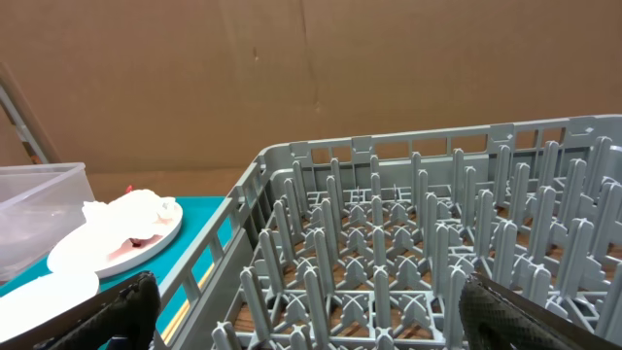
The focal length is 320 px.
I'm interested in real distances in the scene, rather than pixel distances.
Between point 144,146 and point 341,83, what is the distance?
1.655 feet

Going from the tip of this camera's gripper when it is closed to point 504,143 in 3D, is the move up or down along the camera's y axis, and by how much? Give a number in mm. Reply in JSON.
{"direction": "up", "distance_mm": 75}

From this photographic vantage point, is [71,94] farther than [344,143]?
Yes

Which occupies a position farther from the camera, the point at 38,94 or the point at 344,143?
the point at 38,94

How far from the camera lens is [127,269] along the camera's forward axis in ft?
1.357

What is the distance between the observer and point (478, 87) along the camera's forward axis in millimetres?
511

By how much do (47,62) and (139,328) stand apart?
897mm

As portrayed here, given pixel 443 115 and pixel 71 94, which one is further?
pixel 71 94

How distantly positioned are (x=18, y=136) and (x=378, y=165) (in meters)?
1.043

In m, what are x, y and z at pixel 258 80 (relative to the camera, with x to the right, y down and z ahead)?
(-0.096, -0.178, 0.600)

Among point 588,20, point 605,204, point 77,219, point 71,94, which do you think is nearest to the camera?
point 605,204

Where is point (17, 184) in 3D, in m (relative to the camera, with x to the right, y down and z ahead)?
(-0.564, 0.020, 0.605)

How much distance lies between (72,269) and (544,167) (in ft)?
2.102

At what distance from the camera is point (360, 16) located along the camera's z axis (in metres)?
0.507

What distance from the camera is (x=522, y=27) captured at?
461 millimetres

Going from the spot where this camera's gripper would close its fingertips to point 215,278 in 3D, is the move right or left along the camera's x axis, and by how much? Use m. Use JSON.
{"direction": "left", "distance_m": 0.087}

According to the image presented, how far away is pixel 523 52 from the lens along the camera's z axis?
1.553ft

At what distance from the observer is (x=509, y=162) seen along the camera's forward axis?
16.52 inches

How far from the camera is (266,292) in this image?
0.329 m

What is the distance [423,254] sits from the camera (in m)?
0.342

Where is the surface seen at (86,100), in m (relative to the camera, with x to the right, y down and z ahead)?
(-0.525, -0.174, 0.742)

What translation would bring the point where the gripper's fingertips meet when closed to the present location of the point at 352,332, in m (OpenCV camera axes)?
(0.040, 0.108, 0.187)

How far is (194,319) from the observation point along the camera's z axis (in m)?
0.255

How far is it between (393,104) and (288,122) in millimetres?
203

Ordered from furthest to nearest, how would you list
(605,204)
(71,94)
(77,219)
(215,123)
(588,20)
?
(71,94) → (215,123) → (77,219) → (588,20) → (605,204)

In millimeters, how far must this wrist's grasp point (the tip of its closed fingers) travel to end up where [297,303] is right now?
216

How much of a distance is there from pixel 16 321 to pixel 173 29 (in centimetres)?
51.0
